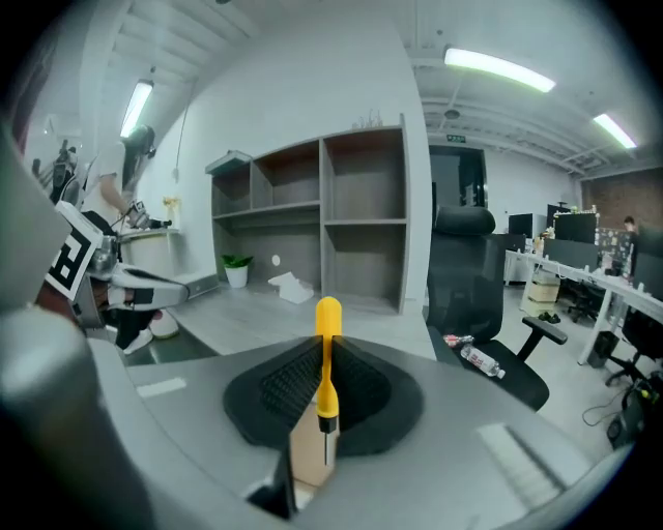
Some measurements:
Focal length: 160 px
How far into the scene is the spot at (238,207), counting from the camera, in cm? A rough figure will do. Approximately 75 centimeters.
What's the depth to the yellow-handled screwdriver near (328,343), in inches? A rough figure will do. Approximately 4 inches.
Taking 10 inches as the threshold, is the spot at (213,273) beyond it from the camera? Yes.
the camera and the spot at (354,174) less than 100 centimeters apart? Yes.
